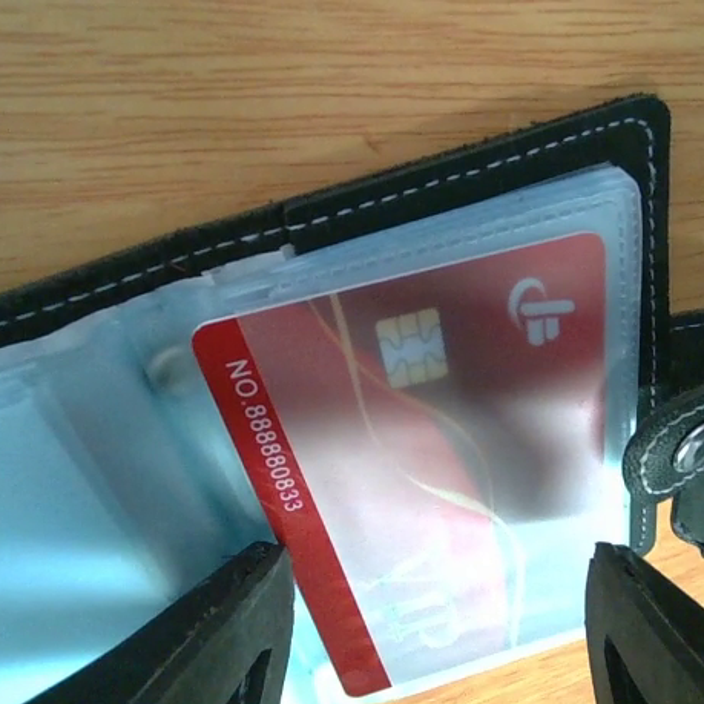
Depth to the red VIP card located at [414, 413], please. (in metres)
Depth: 0.086 m.
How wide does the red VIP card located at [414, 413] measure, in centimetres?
5.5 cm, roughly.
